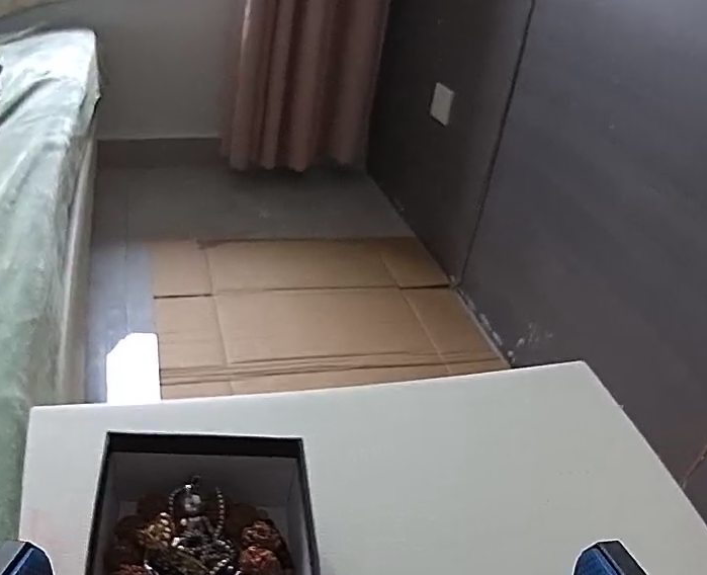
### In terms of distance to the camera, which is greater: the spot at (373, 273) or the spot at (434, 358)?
spot at (373, 273)

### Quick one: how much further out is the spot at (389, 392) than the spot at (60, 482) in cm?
12.0

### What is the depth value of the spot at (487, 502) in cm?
36.8

